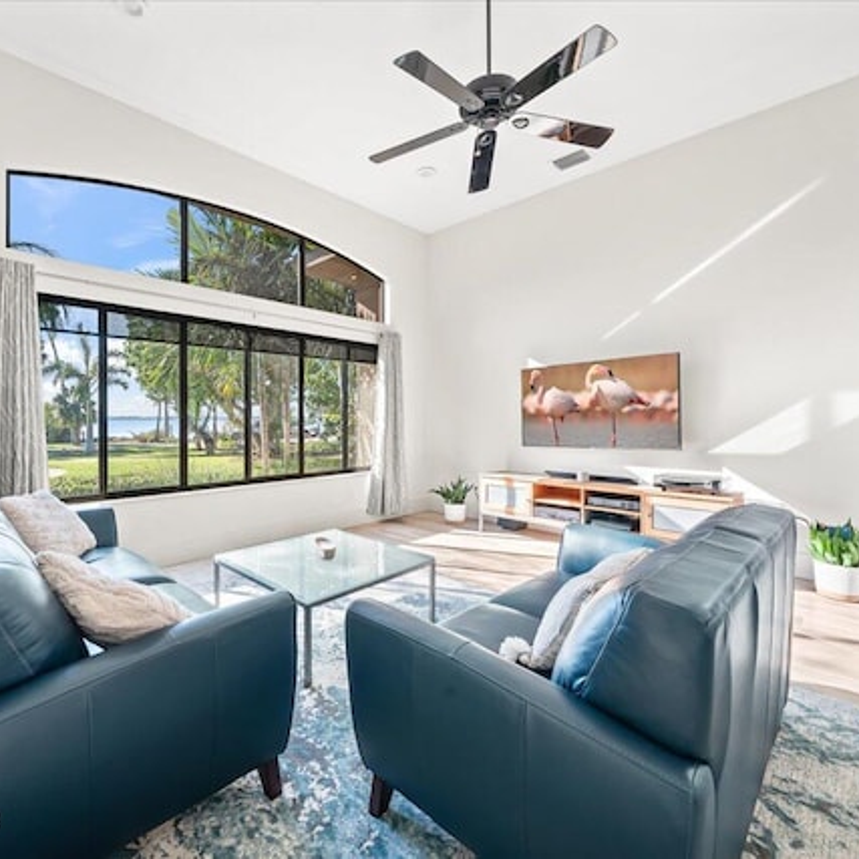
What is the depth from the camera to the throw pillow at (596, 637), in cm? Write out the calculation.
Opposite edges: (630, 570), (565, 690)
Physical size across the line of sight ≈ 29.4 cm
Apparent size = √((630 − 565)² + (690 − 570)²) = 136 px
Focal length ≈ 490 px
Distance from the camera = focal length × physical size ÷ apparent size = 490 × 29.4 ÷ 136 = 105.9 cm
